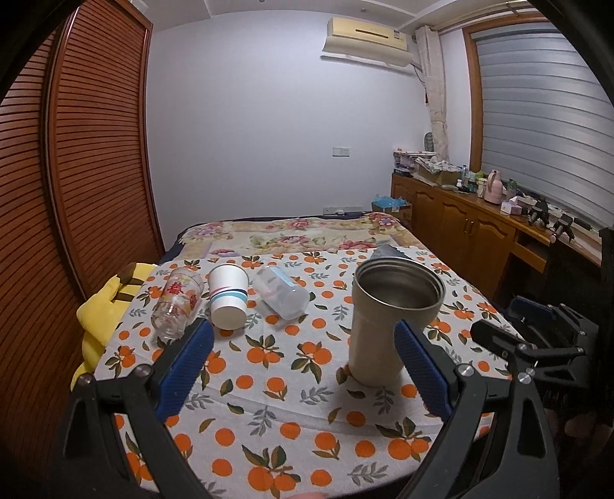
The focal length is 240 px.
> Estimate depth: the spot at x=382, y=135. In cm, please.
Depth: 215cm.
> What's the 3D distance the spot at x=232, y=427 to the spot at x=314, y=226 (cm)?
They're about 134cm apart.
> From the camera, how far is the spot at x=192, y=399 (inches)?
8in from the camera.
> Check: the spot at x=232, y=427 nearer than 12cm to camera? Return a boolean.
False
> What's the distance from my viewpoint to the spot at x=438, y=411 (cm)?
Somewhere near 6cm.
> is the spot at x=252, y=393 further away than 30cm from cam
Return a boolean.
False
